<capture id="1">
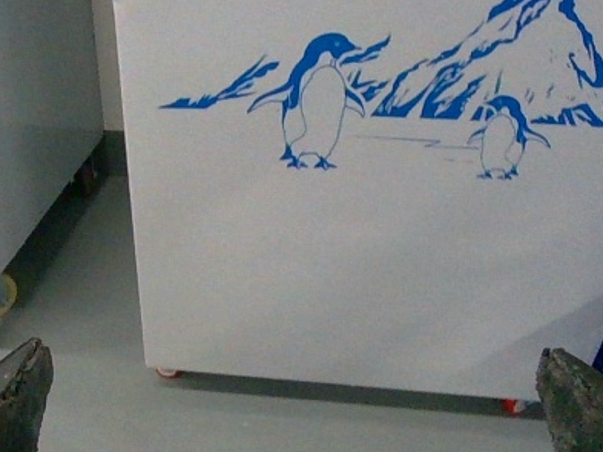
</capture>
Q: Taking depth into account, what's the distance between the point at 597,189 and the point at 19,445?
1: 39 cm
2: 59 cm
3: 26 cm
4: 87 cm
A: 2
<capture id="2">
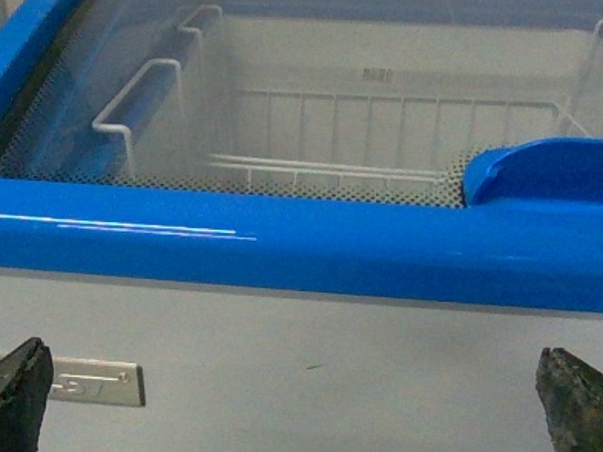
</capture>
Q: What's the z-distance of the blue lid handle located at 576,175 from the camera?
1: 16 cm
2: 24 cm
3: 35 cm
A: 2
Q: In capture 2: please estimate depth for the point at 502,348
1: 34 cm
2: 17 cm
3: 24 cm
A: 3
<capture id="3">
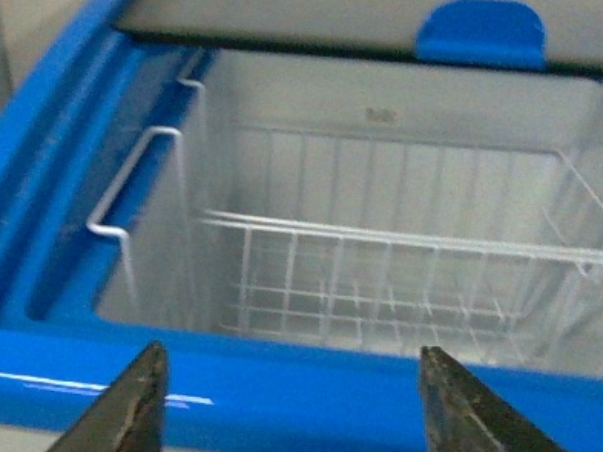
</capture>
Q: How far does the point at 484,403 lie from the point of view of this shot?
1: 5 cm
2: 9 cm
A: 2
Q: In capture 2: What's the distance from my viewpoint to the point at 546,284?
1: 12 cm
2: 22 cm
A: 2
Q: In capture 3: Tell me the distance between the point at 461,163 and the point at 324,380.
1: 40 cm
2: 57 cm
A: 2
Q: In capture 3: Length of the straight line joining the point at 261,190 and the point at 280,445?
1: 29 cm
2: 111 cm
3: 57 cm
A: 3
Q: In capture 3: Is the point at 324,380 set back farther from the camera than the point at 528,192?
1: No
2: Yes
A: 1
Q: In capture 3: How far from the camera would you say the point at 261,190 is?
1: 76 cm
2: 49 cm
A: 1
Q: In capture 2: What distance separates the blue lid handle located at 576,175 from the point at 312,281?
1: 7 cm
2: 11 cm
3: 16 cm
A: 2
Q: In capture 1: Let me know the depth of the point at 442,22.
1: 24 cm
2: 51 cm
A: 2
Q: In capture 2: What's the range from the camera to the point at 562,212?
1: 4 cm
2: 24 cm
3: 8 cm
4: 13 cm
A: 2
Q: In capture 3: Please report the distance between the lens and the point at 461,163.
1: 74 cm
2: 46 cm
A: 1
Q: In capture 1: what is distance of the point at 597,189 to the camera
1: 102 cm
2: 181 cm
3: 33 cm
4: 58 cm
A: 4
